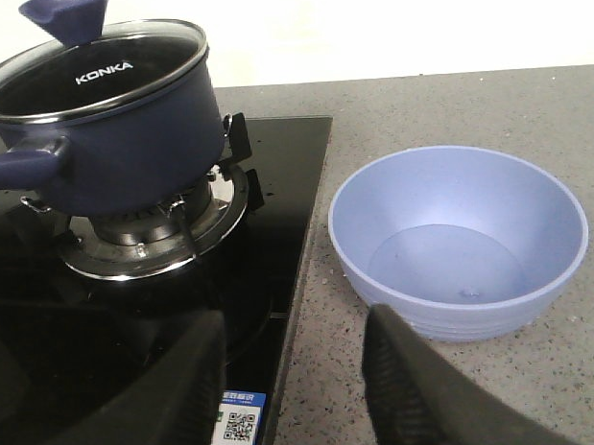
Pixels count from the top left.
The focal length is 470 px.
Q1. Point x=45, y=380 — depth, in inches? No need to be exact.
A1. 13 in.

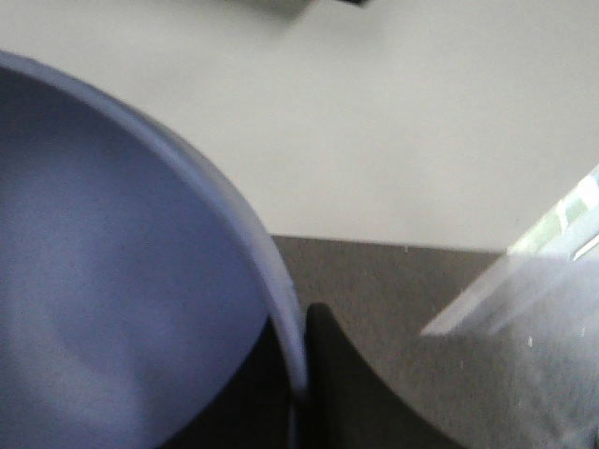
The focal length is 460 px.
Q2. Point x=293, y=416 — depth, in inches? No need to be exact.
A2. 3 in.

